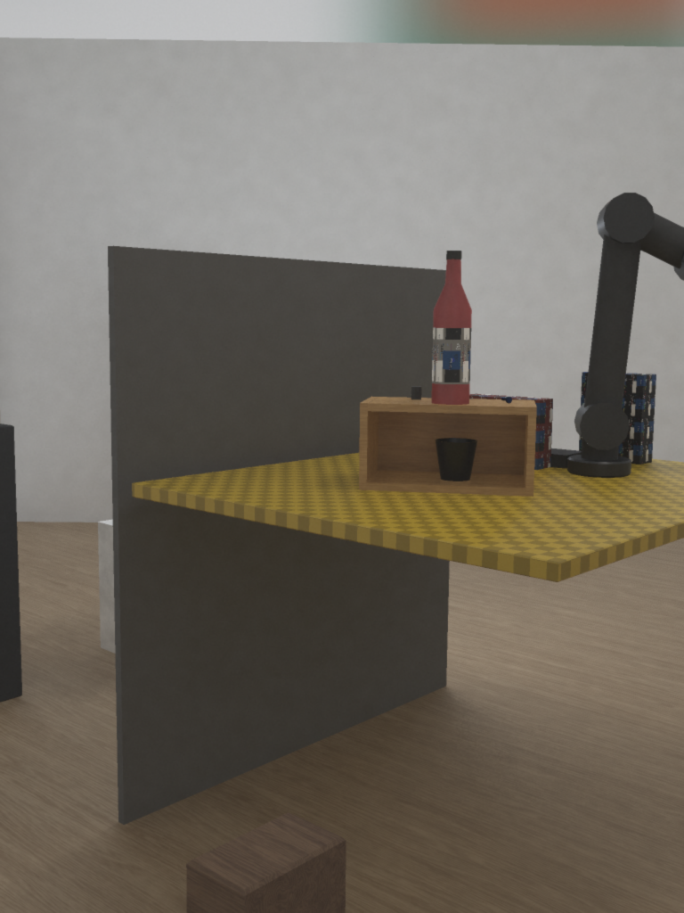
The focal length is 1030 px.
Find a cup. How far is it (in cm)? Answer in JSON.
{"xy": [455, 457], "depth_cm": 207.4}
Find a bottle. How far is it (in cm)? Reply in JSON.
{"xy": [451, 339], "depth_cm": 201.0}
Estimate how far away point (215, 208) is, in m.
5.331
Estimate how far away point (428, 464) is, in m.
2.215
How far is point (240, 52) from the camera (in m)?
5.230
